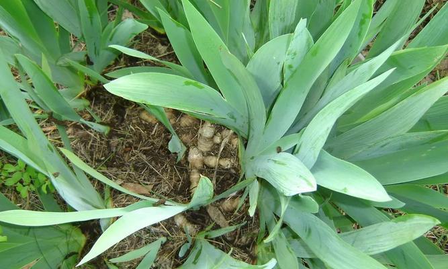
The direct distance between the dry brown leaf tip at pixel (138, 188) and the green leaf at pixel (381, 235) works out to 0.5 meters.
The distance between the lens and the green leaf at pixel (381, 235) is 1.0 meters.
